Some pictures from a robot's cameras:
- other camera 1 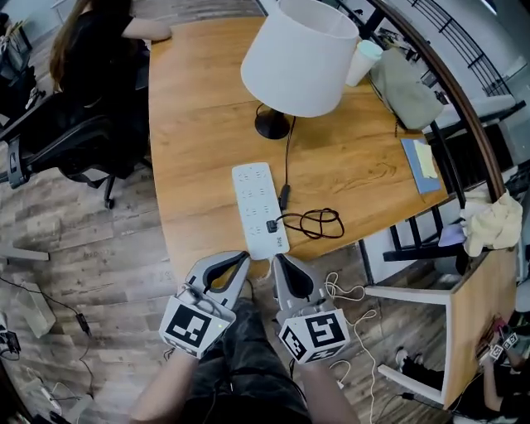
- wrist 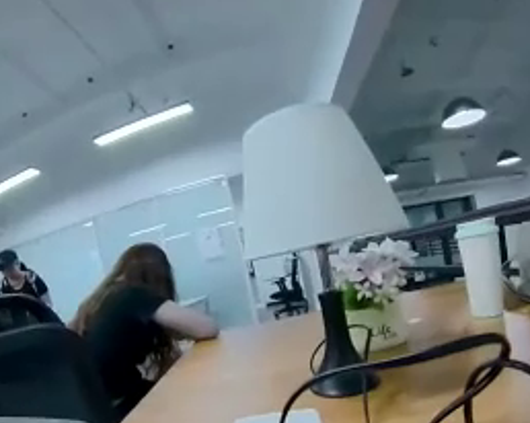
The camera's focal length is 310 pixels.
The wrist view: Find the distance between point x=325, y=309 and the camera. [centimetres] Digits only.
39.7
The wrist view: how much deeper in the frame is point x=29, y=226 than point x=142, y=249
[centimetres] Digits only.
323.3
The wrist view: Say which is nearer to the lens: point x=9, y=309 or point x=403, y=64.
point x=9, y=309
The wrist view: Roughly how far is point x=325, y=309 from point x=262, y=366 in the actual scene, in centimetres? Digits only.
22.4
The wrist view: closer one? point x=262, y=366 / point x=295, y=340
point x=262, y=366
